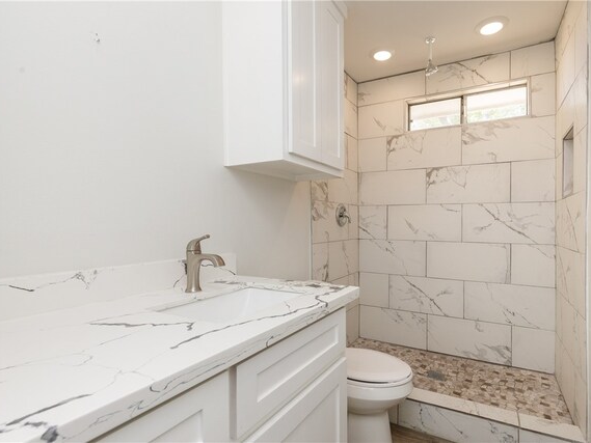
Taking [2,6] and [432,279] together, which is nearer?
[2,6]

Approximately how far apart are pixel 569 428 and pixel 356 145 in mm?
2305

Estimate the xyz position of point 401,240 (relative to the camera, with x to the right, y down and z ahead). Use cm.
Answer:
(89, 16, 274)

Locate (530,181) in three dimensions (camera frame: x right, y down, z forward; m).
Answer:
(1.65, -0.28, 2.26)

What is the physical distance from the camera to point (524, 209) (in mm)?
2282

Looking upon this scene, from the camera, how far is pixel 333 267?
2504 millimetres

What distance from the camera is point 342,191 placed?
268cm

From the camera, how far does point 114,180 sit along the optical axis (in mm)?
1103

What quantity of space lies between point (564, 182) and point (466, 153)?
675 mm

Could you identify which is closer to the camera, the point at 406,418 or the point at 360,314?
the point at 406,418

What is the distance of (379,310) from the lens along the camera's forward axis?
2821 millimetres

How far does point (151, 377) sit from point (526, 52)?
2.95m

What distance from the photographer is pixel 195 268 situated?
122 cm

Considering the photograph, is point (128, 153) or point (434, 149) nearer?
point (128, 153)

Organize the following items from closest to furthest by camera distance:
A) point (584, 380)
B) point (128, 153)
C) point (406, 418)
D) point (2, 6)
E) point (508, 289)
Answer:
1. point (2, 6)
2. point (128, 153)
3. point (584, 380)
4. point (406, 418)
5. point (508, 289)

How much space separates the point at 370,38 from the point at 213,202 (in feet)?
5.49

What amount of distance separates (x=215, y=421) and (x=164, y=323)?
0.27 m

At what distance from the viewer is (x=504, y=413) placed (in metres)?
1.74

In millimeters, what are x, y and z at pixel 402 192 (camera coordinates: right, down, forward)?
(897, -244, 2732)

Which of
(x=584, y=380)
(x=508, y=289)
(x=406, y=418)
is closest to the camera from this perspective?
(x=584, y=380)

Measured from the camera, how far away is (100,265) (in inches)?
41.8

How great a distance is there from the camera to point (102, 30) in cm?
107

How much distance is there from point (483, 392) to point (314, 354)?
5.22 feet
